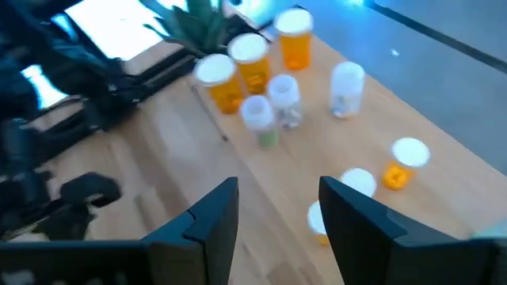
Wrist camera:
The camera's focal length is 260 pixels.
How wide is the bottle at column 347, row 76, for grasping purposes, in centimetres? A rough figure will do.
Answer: 3 centimetres.
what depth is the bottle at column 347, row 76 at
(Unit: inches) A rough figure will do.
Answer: 10 inches.
